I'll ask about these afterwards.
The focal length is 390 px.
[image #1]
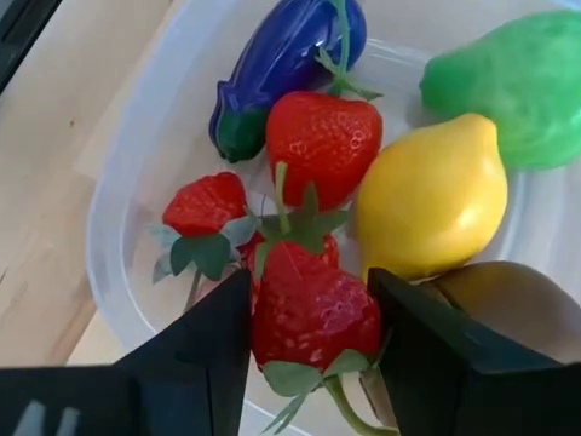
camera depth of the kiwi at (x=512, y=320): 0.099 meters
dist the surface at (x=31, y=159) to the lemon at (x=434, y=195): 0.162 meters
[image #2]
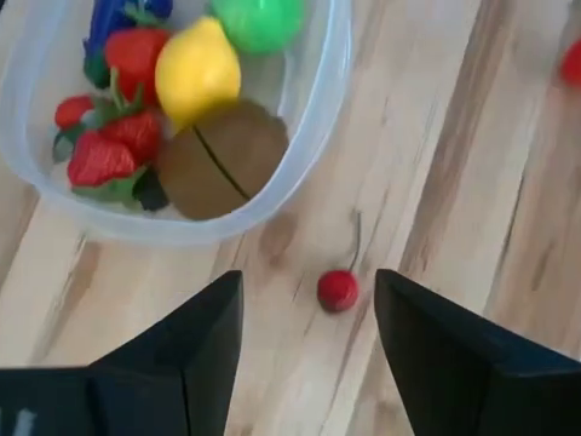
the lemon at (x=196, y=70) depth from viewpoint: 0.188 meters
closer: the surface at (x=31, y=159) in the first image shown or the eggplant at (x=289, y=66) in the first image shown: the eggplant at (x=289, y=66) in the first image shown
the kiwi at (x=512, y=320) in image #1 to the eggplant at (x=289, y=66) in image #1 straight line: 0.101 meters
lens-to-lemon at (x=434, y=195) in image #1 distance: 0.111 meters
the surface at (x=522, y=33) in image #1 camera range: 0.120 meters
